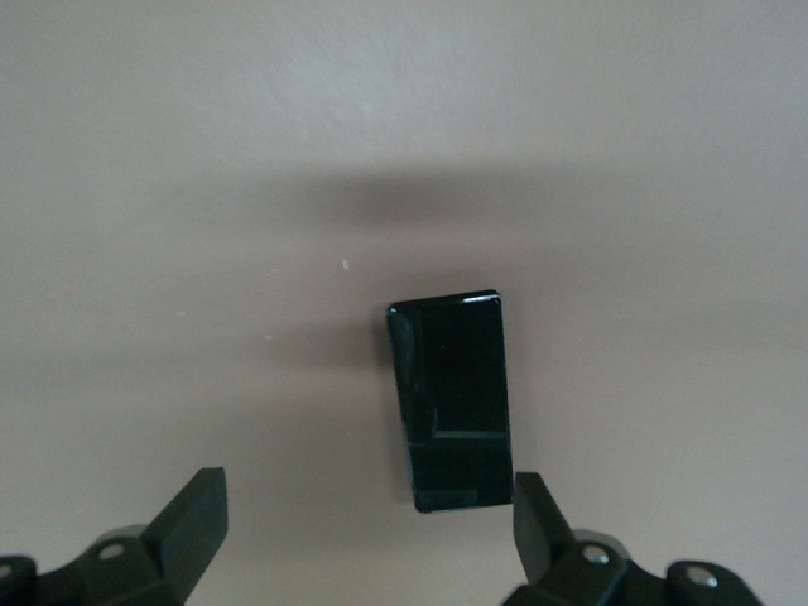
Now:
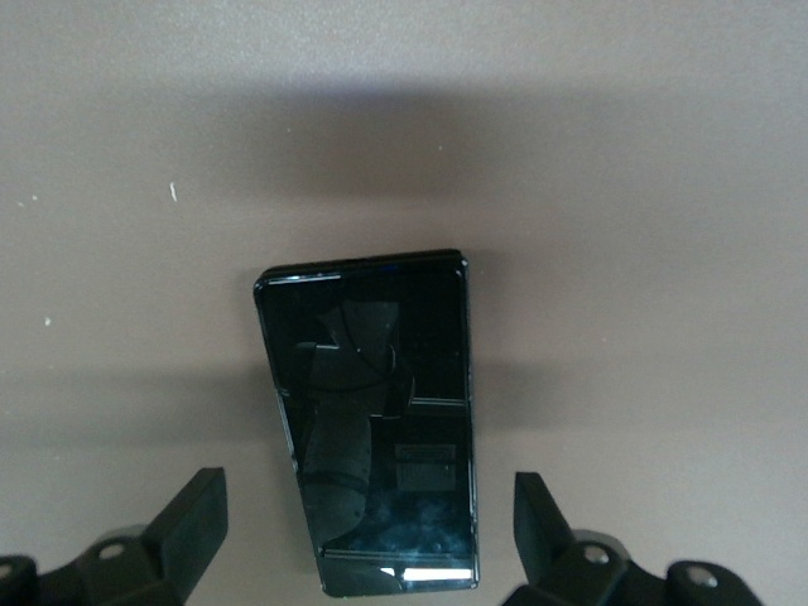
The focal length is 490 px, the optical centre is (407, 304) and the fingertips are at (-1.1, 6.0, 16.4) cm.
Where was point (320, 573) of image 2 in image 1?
[415, 499]
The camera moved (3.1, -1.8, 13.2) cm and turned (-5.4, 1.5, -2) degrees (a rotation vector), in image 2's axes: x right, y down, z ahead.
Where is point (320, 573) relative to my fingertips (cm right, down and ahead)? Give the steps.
In image 1: (415, 499)
Lens distortion: small
Corrected for the turn = (415, 499) rotated by (5.4, -1.5, 2) degrees = (396, 447)
Shift in y = 447 - 573 = -126 px
Pixels from centre = 447 - 304 = 143 px
Depth = (focal length * move down - pixels from centre * move ahead) / shift = (490 * (-1.8) - 143 * 13.2) / (-126) = (-882 - 1887.6) / (-126) = -2769.6 / (-126) = 22.0 cm
Right of the camera: about -4.0 cm
Down from the camera: about 12.2 cm
Offset = (right, down, depth) - fingertips = (-4.0, 12.2, 22.0) - (-1.1, 6.0, 16.4) = (-2.9, 6.2, 5.6) cm
If I closed now, would that point be between the fingertips? no
